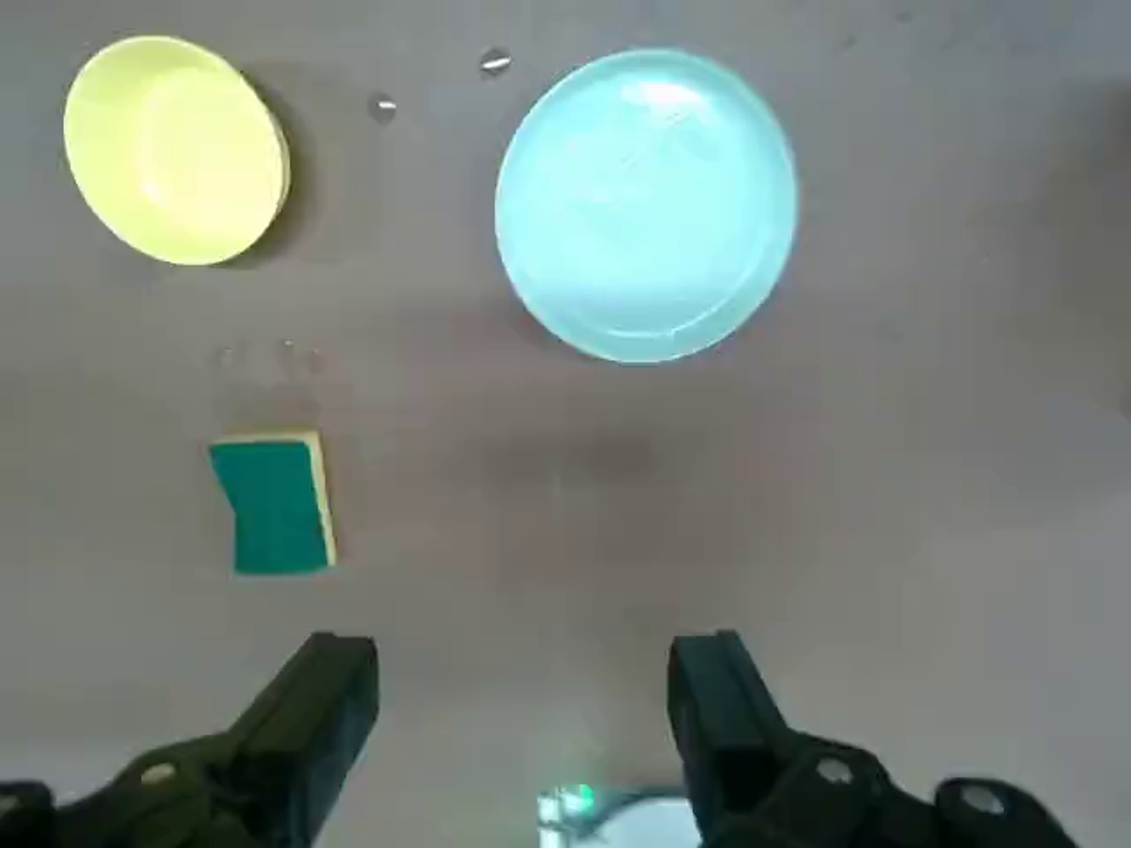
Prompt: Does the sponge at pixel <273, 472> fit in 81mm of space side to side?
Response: yes

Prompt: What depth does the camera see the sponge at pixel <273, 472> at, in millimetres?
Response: approximately 462mm

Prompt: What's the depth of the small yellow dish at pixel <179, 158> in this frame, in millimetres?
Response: approximately 413mm

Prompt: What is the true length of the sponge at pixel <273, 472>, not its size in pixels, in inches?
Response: approximately 4.0in

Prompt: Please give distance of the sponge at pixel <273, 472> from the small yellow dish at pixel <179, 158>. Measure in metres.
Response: approximately 0.204m

